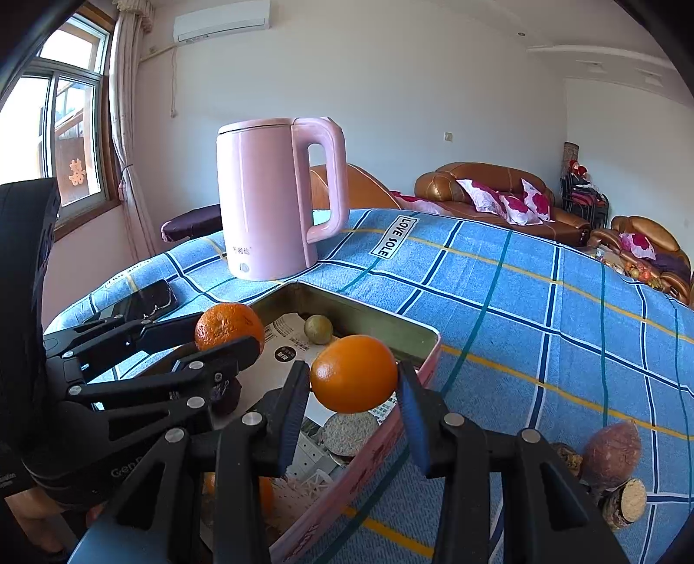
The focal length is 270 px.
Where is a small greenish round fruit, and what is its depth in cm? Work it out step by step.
Location: (318, 330)
Opposite edges: (318, 314), (318, 345)
Size in the image = 345 - 314 = 31 px
Real size: about 2.7 cm
Depth = focal length * real size / size in the image = 270 * 2.7 / 31 = 23.5 cm
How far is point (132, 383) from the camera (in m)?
0.077
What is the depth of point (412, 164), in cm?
225.6
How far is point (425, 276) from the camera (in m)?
0.317
